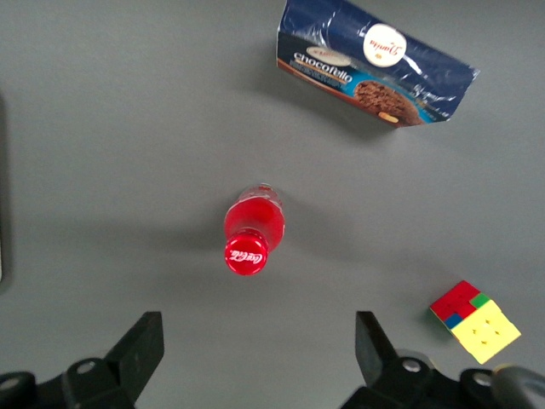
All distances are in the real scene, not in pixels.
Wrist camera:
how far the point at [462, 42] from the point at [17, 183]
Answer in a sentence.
The segment joining the point at [462, 42] and the point at [17, 183] has a length of 54.1 cm.

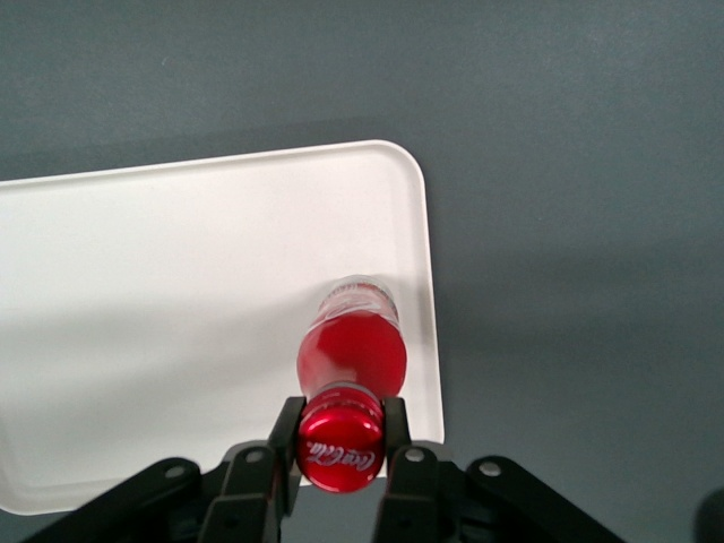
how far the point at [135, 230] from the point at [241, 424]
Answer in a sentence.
The segment joining the point at [135, 230] and the point at [241, 424] has a length of 17.5 cm.

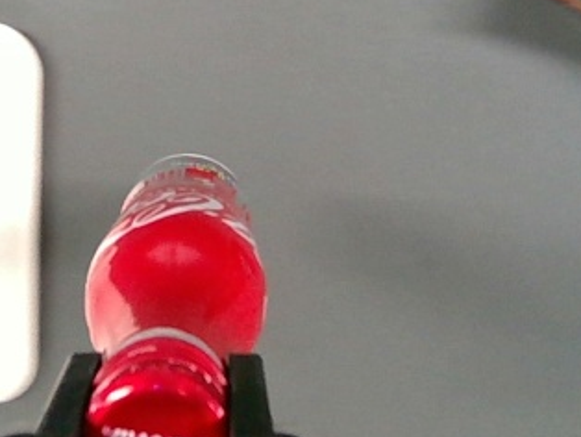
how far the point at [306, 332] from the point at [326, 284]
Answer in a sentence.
The segment joining the point at [306, 332] and the point at [326, 284] has a length of 3.7 cm.

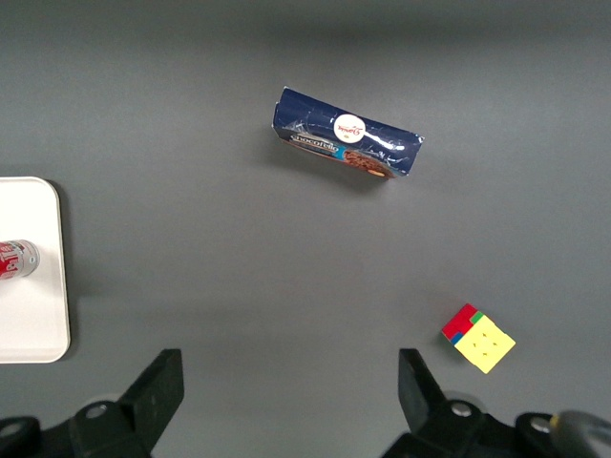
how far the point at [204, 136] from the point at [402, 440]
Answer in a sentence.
The segment joining the point at [204, 136] and the point at [402, 440] has a length of 49.0 cm.

